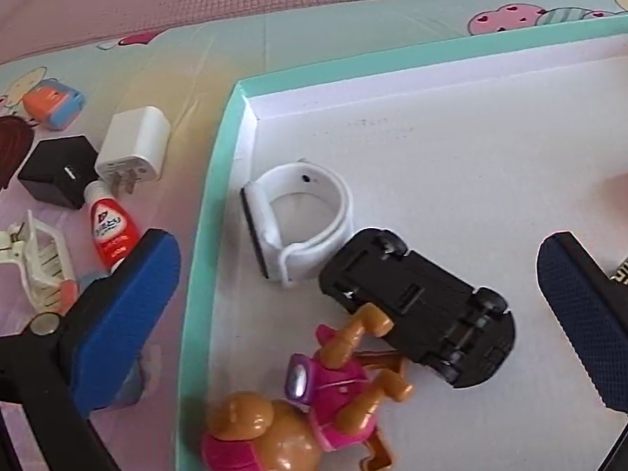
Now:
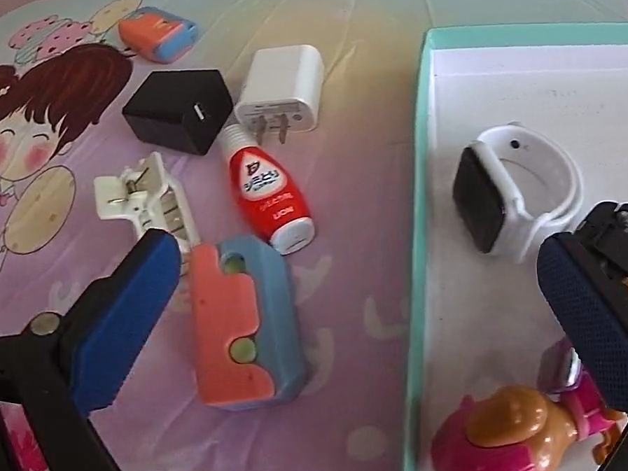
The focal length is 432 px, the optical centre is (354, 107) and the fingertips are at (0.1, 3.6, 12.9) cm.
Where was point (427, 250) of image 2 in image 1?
[217, 278]
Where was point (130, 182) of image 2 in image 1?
[13, 234]
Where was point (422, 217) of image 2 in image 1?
[207, 251]
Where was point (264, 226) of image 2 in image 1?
[106, 263]
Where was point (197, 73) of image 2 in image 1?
[67, 140]
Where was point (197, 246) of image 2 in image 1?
[66, 283]
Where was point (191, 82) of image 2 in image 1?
[61, 148]
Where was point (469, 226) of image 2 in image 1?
[258, 255]
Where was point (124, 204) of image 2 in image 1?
[9, 251]
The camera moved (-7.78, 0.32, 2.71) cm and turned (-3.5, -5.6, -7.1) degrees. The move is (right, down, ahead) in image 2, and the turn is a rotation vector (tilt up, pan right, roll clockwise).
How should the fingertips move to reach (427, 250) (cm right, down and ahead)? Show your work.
Same point in image 1: (217, 278)
Lens distortion: too large to triangulate
Depth ≈ 16.1 cm
Right of the camera ≈ 2.8 cm
Down from the camera ≈ 5.6 cm
From the fingertips = (right, down, depth) - fingertips = (2.8, 5.6, 16.1) - (0.1, 3.6, 12.9) = (2.7, 2.0, 3.2) cm
Is that point where the fingertips would close? no
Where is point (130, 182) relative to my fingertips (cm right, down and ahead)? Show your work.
Same point in image 1: (13, 234)
Lens distortion: too large to triangulate
Depth ≈ 16.6 cm
Right of the camera ≈ -9.7 cm
Down from the camera ≈ 3.2 cm
From the fingertips = (right, down, depth) - fingertips = (-9.7, 3.2, 16.6) - (0.1, 3.6, 12.9) = (-9.8, -0.4, 3.7) cm
Is that point where the fingertips would close? no
